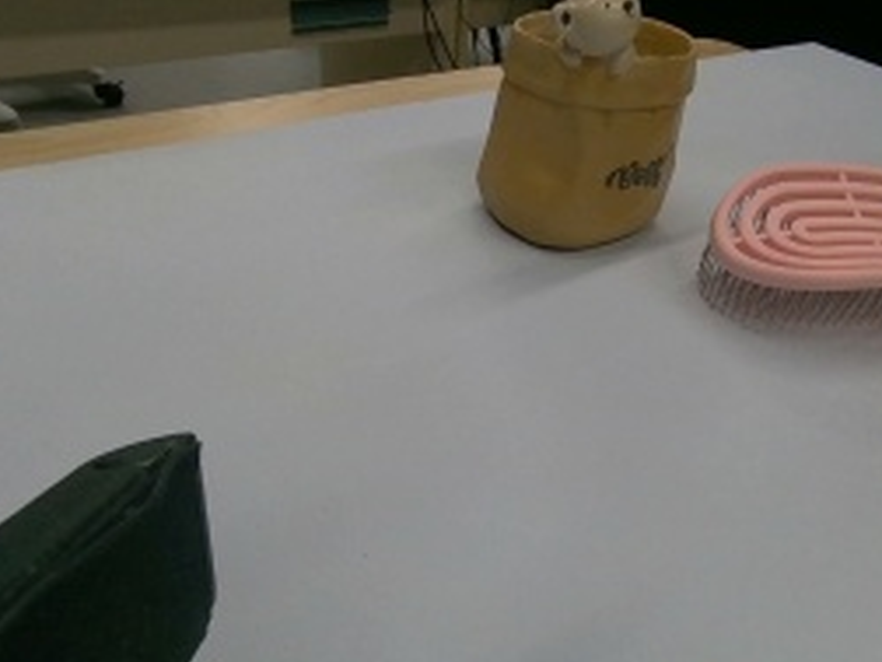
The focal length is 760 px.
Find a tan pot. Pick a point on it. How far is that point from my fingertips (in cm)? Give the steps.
Where the fingertips would meet: at (559, 464), depth ≈ 11.4 cm
Tan pot: at (582, 127), depth ≈ 28.7 cm
Ahead = object depth - fingertip depth = 28.7 - 11.4 = 17.3 cm
Right of the fingertips ≈ 2.4 cm
Down from the fingertips ≈ -11.6 cm
Straight-line distance = √(ahead² + right² + down²) = √(17.3² + 2.4² + (-11.6)²) = 21.0 cm
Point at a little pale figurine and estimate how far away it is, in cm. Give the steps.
Location: (593, 40)
Opposite edges: (561, 33), (635, 33)
Apparent size = 635 - 561 = 74 px
Real size ≈ 2.6 cm
Distance from the camera = focal length × real size / apparent size = 760 × 2.6 / 74 = 26.7 cm
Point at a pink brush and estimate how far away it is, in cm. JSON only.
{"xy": [841, 246], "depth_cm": 28.9}
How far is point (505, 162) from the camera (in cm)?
30.9
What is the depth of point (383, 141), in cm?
39.5
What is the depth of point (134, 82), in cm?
192.5
